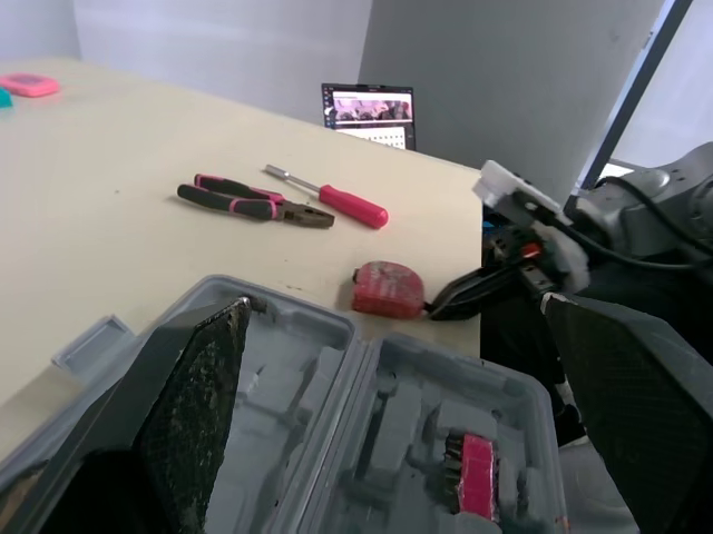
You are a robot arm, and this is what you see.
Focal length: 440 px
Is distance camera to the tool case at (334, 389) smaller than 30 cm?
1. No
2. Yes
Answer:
2. Yes
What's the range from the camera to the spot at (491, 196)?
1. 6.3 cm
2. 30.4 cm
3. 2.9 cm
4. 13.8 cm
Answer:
2. 30.4 cm
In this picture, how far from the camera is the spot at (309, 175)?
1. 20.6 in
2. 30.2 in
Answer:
1. 20.6 in
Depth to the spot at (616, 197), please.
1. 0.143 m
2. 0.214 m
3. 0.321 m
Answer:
3. 0.321 m
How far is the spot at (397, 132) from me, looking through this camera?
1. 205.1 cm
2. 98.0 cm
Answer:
2. 98.0 cm
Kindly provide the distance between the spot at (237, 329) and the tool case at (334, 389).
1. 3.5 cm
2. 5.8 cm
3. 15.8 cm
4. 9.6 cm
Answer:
3. 15.8 cm
